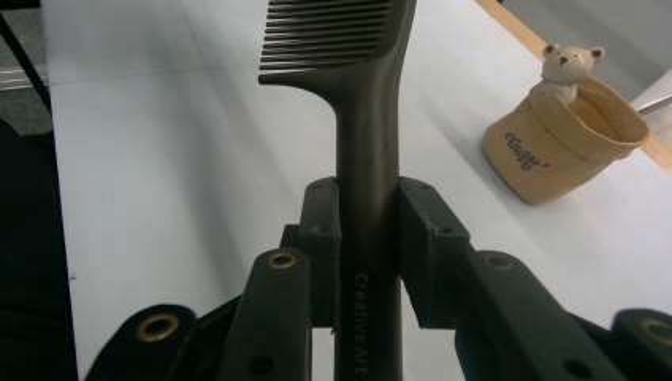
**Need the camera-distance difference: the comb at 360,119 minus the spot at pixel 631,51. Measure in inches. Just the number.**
-39.2

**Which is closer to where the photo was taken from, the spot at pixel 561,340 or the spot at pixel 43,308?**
spot at pixel 561,340

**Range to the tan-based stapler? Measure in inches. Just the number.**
no tan-based stapler visible

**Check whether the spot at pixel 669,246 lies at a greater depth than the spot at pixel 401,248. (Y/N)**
Y

